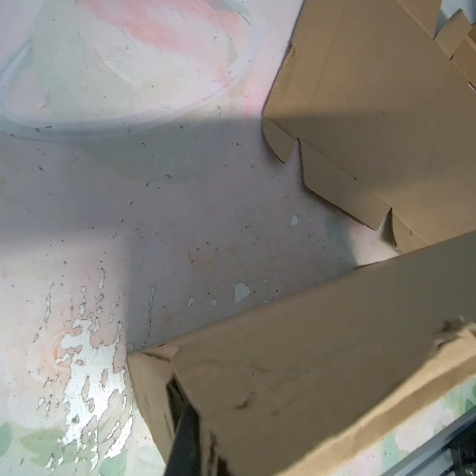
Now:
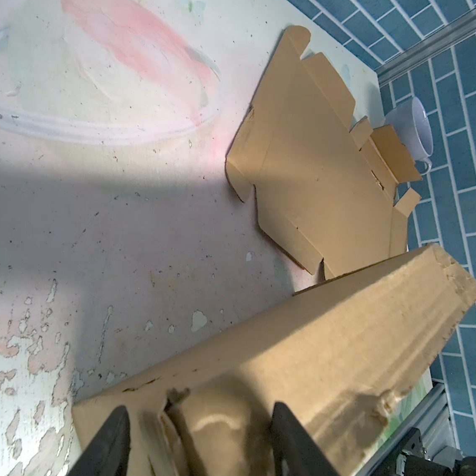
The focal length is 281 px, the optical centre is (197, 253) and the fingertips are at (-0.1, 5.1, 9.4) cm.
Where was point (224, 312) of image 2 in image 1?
[268, 281]
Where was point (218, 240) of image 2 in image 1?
[258, 208]
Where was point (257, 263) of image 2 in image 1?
[305, 226]
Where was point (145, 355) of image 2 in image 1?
[189, 327]
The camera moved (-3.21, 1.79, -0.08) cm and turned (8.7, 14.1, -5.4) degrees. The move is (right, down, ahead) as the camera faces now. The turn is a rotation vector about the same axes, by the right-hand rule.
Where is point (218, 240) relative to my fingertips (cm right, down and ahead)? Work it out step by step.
Same point in image 1: (258, 208)
Lens distortion: small
With the camera's turn undone = (258, 208) rotated by (-8.7, -14.1, 5.4) degrees = (189, 254)
Parallax in x = 189 - 218 = -29 px
Pixels from centre = 189 - 197 = -8 px
Depth = (focal length * move right - pixels from centre * move ahead) / parallax = (281 * (-3.21) - (-8) * (-0.08)) / (-29) = (-902.01 - 0.64) / (-29) = -902.65 / (-29) = 31.1 cm
Right of the camera ≈ 2.4 cm
Down from the camera ≈ -1.3 cm
Offset = (right, down, depth) - fingertips = (2.4, -1.3, 31.1) - (-0.1, 5.1, 9.4) = (2.5, -6.4, 21.7) cm
Between the fingers? no
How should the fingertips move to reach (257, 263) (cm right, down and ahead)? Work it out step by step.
Same point in image 1: (305, 226)
Lens distortion: small
With the camera's turn undone = (305, 226) rotated by (-8.7, -14.1, 5.4) degrees = (231, 276)
Parallax in x = 231 - 257 = -26 px
Pixels from centre = 231 - 197 = 34 px
Depth = (focal length * move right - pixels from centre * move ahead) / parallax = (281 * (-3.21) - 34 * (-0.08)) / (-26) = (-902.01 - (-2.72)) / (-26) = -899.29 / (-26) = 34.6 cm
Right of the camera = (x - centre x) * depth / focal length = (257 - 197) * 34.6 / 281 = 7.4 cm
Down from the camera = (y - centre y) * depth / focal length = (263 - 253) * 34.6 / 281 = 1.2 cm
Offset = (right, down, depth) - fingertips = (7.4, 1.2, 34.6) - (-0.1, 5.1, 9.4) = (7.5, -3.9, 25.2) cm
Between the fingers? no
